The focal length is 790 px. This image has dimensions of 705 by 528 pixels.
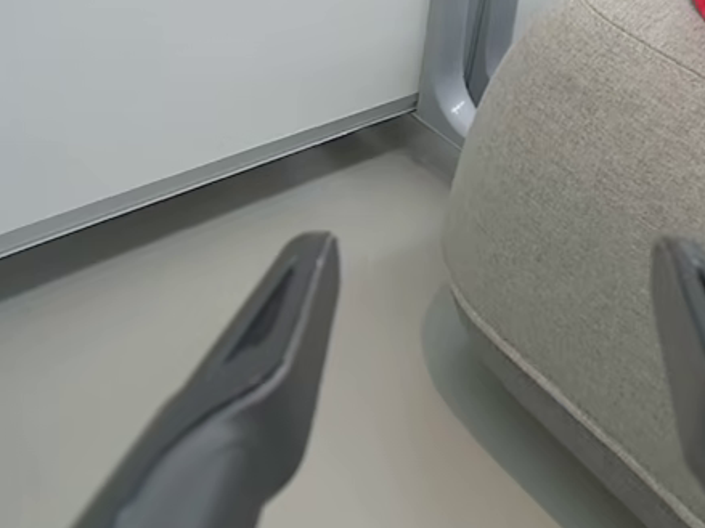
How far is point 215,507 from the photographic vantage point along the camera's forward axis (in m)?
0.073

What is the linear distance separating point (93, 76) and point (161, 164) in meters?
0.101

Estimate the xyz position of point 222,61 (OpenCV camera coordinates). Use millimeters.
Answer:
(-98, -157, 611)

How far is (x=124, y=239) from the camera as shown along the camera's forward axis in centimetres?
70.5

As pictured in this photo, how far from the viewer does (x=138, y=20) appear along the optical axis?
0.549 meters

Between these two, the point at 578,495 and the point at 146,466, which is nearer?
the point at 146,466

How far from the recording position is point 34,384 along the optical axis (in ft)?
1.953

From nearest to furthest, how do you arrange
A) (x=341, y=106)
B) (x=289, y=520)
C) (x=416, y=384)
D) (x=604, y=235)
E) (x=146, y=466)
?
(x=146, y=466), (x=604, y=235), (x=289, y=520), (x=416, y=384), (x=341, y=106)

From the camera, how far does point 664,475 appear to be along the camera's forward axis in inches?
16.47

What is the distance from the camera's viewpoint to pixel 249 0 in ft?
1.940

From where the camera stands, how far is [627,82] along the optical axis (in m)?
0.374

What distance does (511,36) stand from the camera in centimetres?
77.5

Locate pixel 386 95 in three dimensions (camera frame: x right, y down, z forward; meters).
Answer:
(0.034, -0.164, 0.751)

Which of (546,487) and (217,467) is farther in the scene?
(546,487)

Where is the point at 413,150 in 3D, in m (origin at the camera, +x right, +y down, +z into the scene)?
(0.067, -0.123, 0.830)

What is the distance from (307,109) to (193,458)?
64.4 centimetres

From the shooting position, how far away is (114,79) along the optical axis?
566 mm

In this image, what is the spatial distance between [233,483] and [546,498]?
51.9cm

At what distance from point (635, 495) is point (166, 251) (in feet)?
1.422

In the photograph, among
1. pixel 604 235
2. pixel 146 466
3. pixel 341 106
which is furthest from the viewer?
pixel 341 106

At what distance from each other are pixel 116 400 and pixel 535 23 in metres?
0.391

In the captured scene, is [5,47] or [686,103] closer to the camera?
[686,103]

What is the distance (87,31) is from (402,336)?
0.324 meters
